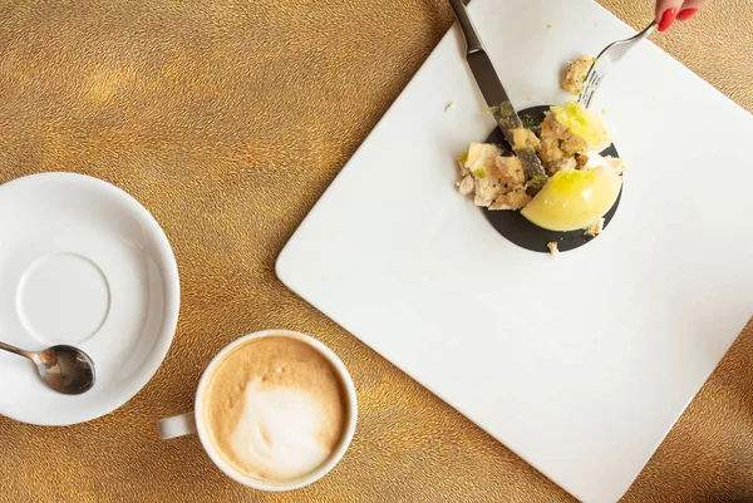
gripper opening for the white mug seen at (200,428) (cm) = 9.2
gripper opening for the cappuccino cup seen at (272,410) (cm) = 9.2
gripper opening for the dessert on plate seen at (564,167) (cm) = 10.2
camera-to-silver fork seen at (608,62) distance (cm) = 57.4
